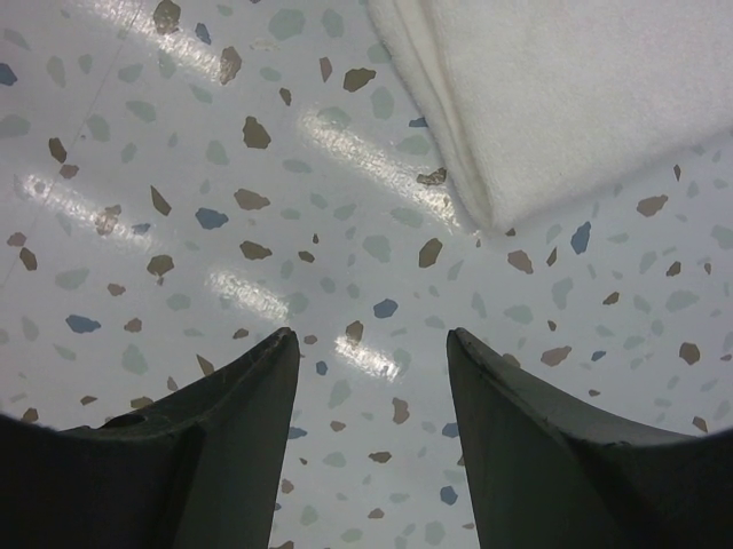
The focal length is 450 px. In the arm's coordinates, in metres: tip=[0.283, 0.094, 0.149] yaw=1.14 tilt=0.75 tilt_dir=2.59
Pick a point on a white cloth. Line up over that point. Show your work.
White cloth: pixel (548, 97)
Spot straight below the gripper: (349, 281)
Error right in the image ≈ 0.108 m
Error up in the image ≈ 0.106 m
Image right, in the arm's axes = (cos(yaw), sin(yaw)) = (cos(1.14), sin(1.14)) = (0.418, 0.909)
Image up, in the arm's axes = (-sin(yaw), cos(yaw)) = (-0.909, 0.418)
Move = error right × image right + error up × image up = 0.108 × (0.418, 0.909) + 0.106 × (-0.909, 0.418) = (-0.051, 0.142) m
Goal = tip + move = (0.283, 0.094) + (-0.051, 0.142) = (0.232, 0.236) m
Length of the move = √((-0.051)² + 0.142²) = 0.151 m
Already lined up (within 0.02 m)? 0.151 ≥ 0.02, so no
